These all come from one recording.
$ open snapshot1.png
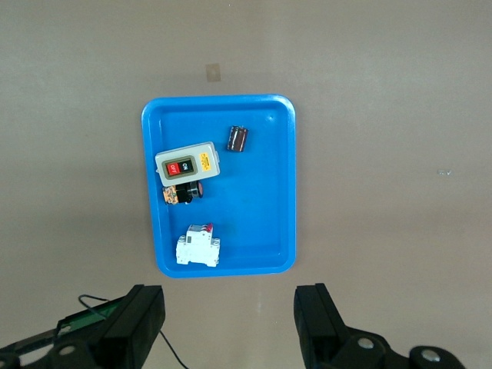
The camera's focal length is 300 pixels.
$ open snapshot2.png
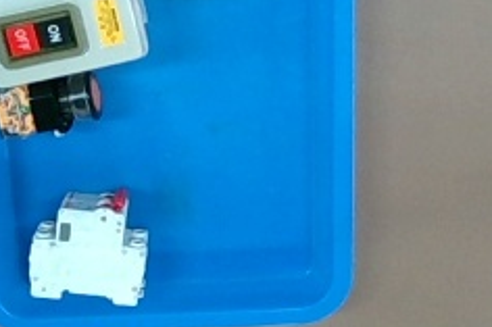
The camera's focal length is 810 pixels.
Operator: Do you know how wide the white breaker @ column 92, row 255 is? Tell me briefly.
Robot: 7.9 centimetres or so.
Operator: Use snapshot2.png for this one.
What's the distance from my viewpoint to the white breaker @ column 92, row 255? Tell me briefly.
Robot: Somewhere near 54.7 centimetres.
